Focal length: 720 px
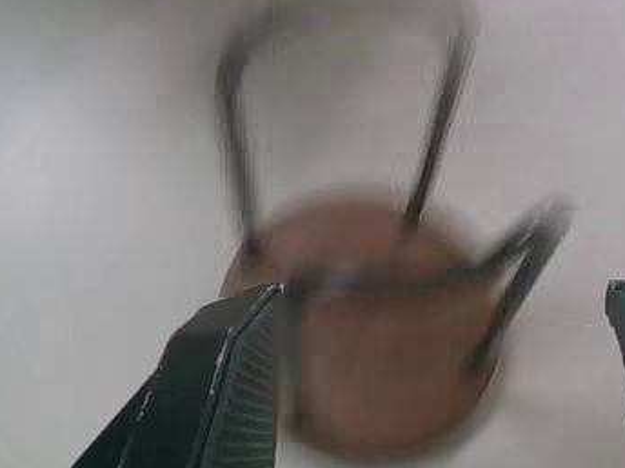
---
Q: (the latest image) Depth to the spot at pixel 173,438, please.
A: Approximately 67 mm.
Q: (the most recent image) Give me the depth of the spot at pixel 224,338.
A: Approximately 78 mm.
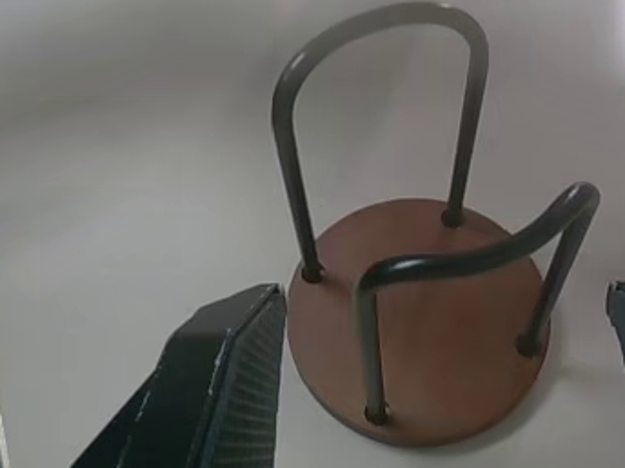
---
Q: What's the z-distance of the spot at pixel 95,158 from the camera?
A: Approximately 342 mm.
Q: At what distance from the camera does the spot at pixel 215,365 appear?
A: Approximately 75 mm.
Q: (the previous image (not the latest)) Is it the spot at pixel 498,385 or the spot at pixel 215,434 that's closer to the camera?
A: The spot at pixel 215,434.
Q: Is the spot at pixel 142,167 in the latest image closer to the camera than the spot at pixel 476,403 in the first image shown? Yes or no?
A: No.
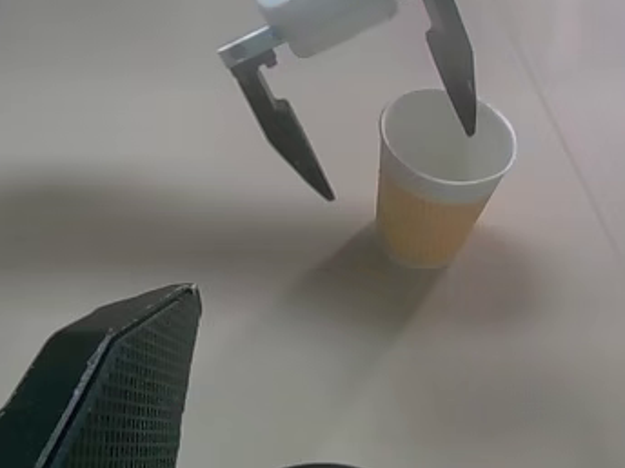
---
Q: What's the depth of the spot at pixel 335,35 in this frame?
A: Approximately 257 mm.
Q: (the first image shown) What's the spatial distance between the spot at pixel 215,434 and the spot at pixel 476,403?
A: Approximately 185 mm.
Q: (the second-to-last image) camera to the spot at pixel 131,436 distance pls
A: Approximately 69 mm.
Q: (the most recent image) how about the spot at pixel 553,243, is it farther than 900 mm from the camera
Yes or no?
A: No.
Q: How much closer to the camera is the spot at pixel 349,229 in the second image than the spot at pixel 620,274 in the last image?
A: 119 mm.
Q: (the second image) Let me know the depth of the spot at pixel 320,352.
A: Approximately 272 mm.
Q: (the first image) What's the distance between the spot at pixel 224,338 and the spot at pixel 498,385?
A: Approximately 187 mm.
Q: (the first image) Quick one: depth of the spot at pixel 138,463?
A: Approximately 65 mm.
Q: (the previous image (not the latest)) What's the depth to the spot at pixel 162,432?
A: Approximately 68 mm.
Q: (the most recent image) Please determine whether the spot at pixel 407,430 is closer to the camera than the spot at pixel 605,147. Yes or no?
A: Yes.
